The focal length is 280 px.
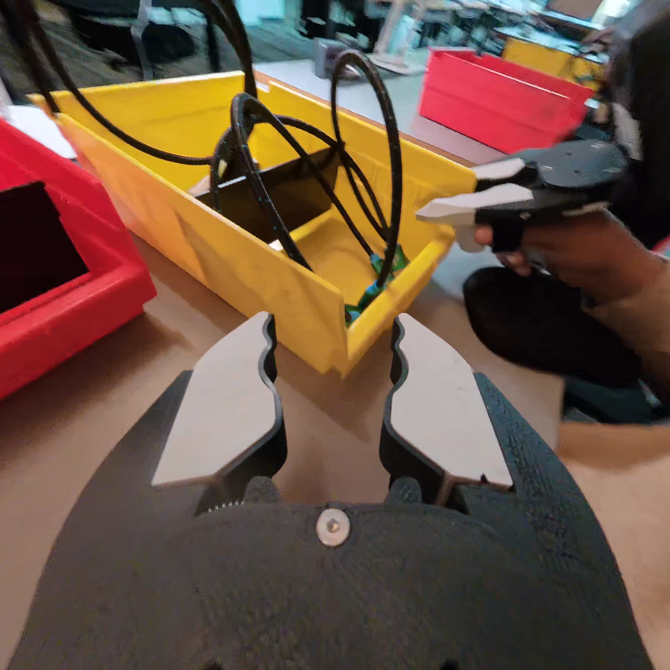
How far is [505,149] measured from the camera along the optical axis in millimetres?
558

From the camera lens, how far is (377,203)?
284 millimetres

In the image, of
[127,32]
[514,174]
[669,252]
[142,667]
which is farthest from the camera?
[127,32]

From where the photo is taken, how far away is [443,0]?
113.39 inches

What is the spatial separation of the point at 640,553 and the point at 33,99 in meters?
0.47

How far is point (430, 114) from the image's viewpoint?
610 mm

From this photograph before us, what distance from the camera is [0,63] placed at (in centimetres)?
210.1

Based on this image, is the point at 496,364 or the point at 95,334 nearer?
the point at 95,334

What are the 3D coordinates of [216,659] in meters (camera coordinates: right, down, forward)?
(-0.016, 0.043, 0.037)

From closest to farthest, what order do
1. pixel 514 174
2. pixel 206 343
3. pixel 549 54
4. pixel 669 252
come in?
1. pixel 206 343
2. pixel 514 174
3. pixel 669 252
4. pixel 549 54

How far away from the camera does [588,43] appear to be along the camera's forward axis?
542 millimetres

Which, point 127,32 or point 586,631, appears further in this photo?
point 127,32

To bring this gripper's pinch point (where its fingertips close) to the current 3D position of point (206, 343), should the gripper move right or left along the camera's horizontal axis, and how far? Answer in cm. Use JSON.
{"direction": "left", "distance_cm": 10.2}

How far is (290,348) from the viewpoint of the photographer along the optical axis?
227 mm

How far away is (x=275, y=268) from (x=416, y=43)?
5483 millimetres

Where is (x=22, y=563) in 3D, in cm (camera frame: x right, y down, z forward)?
(-15.2, 11.1, 13.7)

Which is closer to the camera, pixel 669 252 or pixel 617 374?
pixel 617 374

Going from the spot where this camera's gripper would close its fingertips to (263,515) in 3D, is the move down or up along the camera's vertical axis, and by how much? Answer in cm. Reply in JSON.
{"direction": "down", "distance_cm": 4.2}

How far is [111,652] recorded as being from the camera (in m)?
0.04

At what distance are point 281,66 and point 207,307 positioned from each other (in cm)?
76.5

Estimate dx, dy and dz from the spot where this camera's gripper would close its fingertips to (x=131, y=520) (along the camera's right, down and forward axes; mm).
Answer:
(-39, 45, -90)

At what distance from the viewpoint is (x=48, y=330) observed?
161 millimetres

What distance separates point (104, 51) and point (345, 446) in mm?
2500

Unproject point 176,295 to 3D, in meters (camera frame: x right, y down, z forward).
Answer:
(-0.140, -0.035, 0.248)

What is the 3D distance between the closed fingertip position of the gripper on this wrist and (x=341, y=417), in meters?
0.09

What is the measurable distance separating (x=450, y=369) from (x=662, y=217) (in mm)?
882

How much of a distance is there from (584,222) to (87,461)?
0.39 meters
